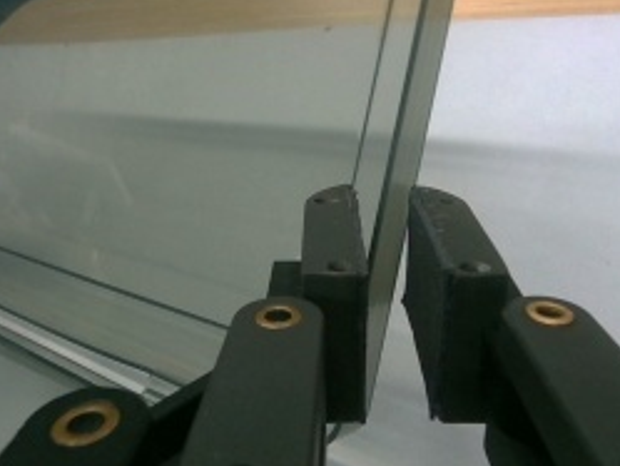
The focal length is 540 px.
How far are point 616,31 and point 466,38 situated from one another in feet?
0.17

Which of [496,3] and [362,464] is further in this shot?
[496,3]

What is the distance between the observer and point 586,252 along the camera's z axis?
0.448 feet

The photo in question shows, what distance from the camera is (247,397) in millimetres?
58

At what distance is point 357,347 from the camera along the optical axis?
0.08 metres

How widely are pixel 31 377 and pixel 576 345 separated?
14.3cm

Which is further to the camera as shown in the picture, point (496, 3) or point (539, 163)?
point (496, 3)

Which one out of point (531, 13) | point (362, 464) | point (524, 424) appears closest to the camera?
point (524, 424)

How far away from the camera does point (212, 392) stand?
5.9 cm

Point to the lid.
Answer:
[178,135]

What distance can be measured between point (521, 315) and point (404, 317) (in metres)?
0.08

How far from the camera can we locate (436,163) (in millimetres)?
175

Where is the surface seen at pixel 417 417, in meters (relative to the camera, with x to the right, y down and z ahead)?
(0.026, 0.045, 0.130)

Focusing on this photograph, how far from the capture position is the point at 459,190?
0.542 feet

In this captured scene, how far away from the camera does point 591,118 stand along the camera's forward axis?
161mm

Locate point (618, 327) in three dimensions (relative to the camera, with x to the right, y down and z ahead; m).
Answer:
(0.073, 0.022, 0.122)

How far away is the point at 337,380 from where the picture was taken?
7.8 cm
